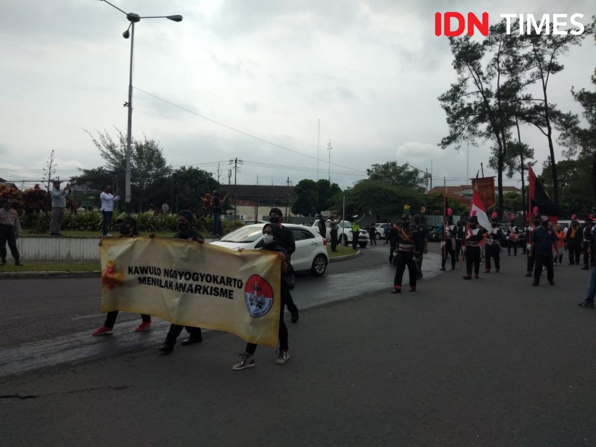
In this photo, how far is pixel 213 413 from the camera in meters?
4.14

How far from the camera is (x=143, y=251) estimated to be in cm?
641

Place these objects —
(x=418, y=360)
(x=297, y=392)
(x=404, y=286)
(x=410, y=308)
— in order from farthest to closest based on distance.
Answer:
(x=404, y=286) > (x=410, y=308) > (x=418, y=360) > (x=297, y=392)

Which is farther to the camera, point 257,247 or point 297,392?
point 257,247

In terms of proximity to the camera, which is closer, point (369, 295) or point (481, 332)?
point (481, 332)

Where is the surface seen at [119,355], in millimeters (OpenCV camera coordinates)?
(-2104, 1556, 5785)

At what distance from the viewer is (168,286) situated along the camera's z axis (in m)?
6.12

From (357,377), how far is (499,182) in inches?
1472

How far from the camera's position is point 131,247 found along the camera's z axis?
6539 millimetres

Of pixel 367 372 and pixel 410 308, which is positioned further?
pixel 410 308

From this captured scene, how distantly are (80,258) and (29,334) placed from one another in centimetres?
901

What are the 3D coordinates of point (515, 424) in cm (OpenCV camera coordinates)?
(179, 165, 404)

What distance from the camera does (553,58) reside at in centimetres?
3472

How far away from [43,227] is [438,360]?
63.3 feet

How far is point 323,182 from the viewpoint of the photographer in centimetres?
7950

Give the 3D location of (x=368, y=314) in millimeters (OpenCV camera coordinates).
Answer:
(1225, 1577, 8516)

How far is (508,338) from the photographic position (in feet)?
22.6

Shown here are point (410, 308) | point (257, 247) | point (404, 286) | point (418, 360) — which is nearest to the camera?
point (418, 360)

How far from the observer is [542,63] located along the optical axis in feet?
115

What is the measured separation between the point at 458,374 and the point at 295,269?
8.02m

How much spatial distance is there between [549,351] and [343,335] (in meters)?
2.66

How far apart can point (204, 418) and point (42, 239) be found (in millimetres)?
12645

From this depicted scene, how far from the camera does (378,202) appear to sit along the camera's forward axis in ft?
195
